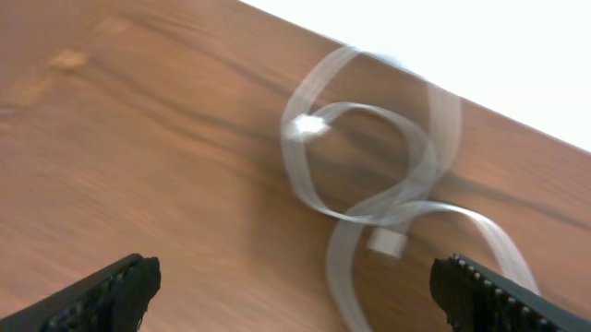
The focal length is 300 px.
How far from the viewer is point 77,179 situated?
23.3 centimetres

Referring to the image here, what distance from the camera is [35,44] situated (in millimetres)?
280

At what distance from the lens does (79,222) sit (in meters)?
0.220

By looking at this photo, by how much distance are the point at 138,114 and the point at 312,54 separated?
16.6 centimetres

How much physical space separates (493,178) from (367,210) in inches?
4.23

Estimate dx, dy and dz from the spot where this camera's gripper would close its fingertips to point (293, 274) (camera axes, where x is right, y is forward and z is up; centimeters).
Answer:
(-0.2, 11.3, -4.1)

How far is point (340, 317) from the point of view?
0.650 feet

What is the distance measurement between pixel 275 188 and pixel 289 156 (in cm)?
3.0

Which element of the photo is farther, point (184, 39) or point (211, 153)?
point (184, 39)

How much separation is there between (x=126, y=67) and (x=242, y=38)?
4.37 inches

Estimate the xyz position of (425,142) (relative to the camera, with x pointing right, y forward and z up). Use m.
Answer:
(0.107, 0.251, 0.020)

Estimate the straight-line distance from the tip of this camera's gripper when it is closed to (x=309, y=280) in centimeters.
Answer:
12.1

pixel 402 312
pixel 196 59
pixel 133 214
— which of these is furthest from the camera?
pixel 196 59

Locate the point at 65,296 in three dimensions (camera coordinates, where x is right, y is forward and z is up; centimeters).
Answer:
(-5.1, 6.5, -2.8)

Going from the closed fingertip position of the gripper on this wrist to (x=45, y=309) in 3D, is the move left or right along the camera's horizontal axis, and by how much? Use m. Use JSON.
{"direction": "left", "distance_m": 0.050}

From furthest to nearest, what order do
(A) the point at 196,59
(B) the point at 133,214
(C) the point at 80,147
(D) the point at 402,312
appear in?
(A) the point at 196,59 → (C) the point at 80,147 → (B) the point at 133,214 → (D) the point at 402,312

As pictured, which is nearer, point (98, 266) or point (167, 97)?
point (98, 266)

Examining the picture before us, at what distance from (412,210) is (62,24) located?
36.9 cm

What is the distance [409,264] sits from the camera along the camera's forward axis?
0.212 m

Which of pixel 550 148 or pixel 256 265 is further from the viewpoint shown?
pixel 550 148

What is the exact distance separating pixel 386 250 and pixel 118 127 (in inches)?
9.34

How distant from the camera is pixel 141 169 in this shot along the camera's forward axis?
0.237 m

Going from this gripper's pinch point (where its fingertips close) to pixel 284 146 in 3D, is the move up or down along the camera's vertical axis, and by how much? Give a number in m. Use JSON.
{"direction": "up", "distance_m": 0.050}

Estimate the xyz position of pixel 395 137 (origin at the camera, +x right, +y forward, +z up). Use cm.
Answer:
(8.2, 25.2, 2.4)

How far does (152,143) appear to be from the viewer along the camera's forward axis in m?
0.246

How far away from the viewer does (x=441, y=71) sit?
264mm

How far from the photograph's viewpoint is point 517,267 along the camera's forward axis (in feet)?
0.697
